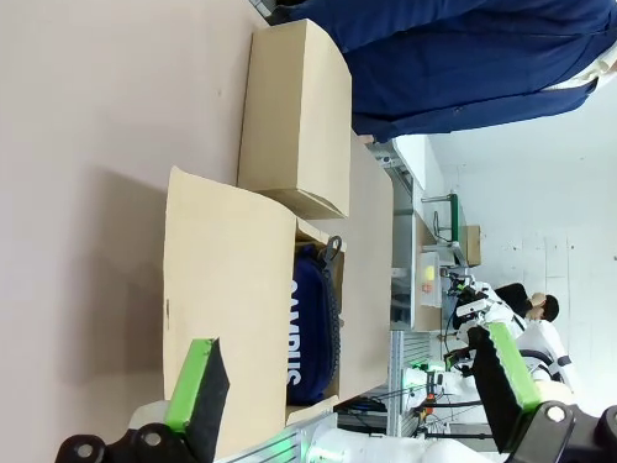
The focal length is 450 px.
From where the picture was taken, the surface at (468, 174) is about 154.1 inches away.
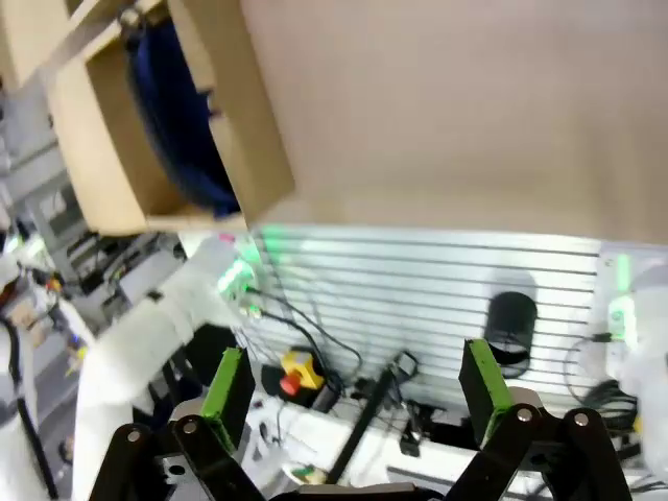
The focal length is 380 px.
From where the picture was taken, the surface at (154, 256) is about 92.6 inches away.
